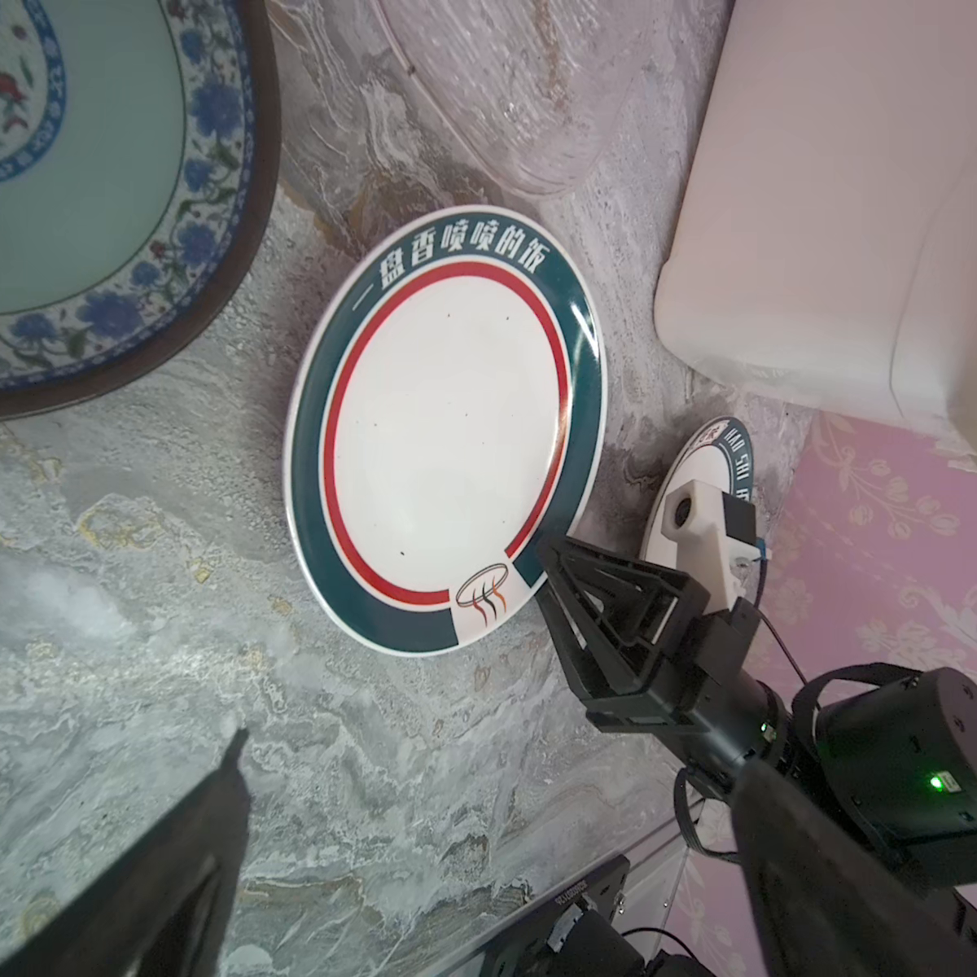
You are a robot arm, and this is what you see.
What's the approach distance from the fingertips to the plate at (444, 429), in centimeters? about 16.5 cm
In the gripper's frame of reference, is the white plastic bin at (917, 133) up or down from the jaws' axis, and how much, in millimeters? 107 mm up
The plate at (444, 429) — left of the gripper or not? yes
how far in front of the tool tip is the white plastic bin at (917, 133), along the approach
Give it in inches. about 8.8 in
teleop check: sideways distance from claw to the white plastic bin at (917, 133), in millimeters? 196 mm to the right
